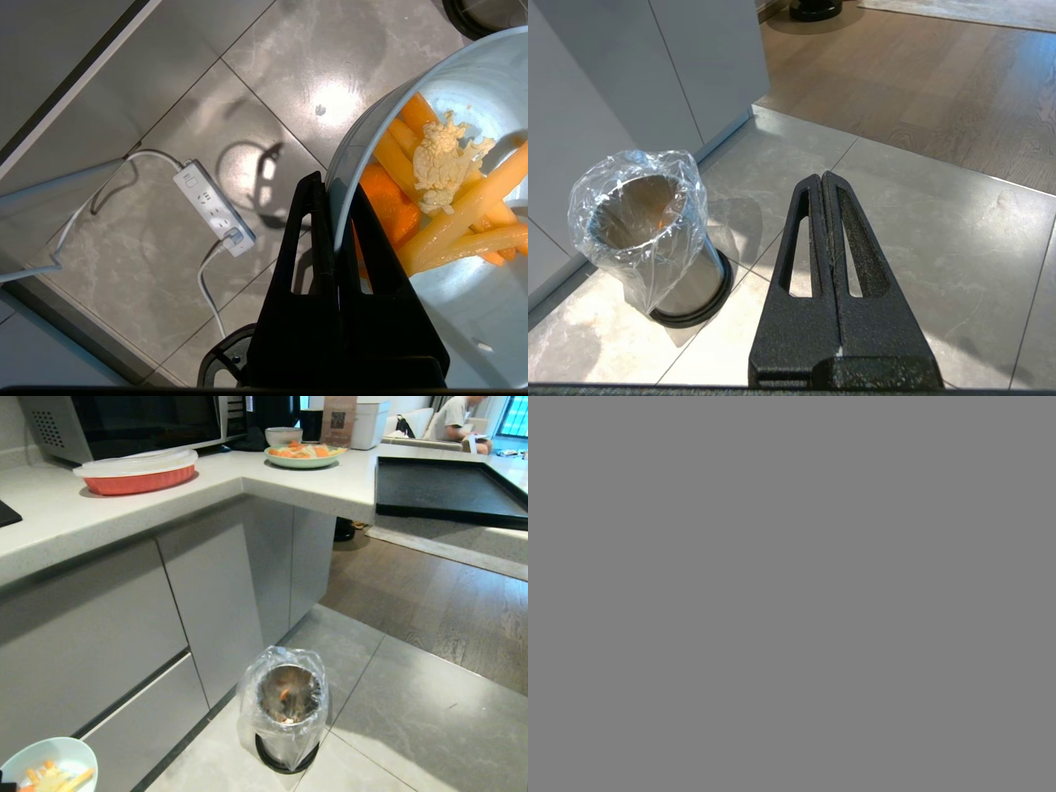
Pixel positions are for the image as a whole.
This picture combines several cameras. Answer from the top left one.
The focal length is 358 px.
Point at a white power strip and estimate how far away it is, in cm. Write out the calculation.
Position in the image: (213, 207)
Edges: (184, 167), (246, 250)
Size in pixels = √((246 - 184)² + (250 - 167)²) = 104 px
True size ≈ 20.9 cm
Distance = focal length × true size / size in pixels = 358 × 20.9 / 104 = 71.9 cm
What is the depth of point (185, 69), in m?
0.487
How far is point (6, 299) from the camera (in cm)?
72.5
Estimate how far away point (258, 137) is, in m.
0.721
